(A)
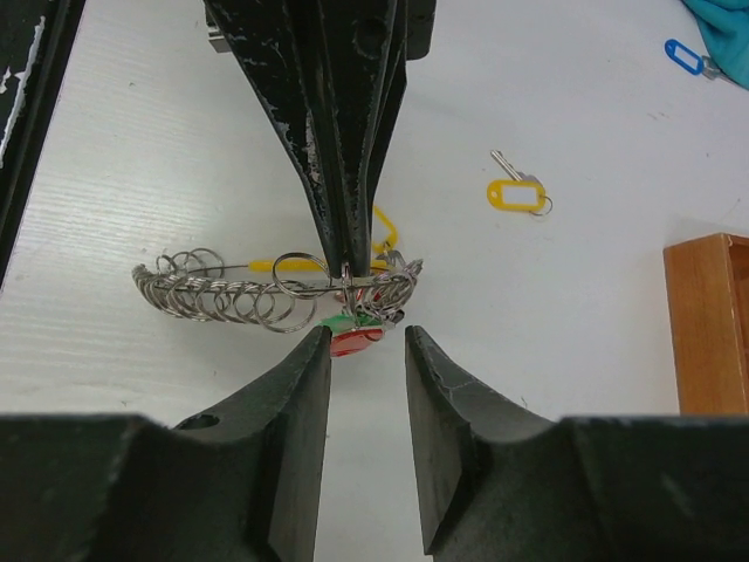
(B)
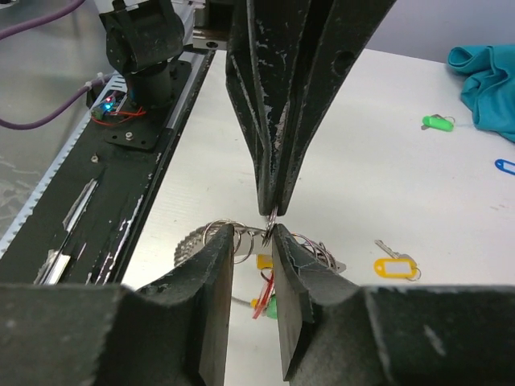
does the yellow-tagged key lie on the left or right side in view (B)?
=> right
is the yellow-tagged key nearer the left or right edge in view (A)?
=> right
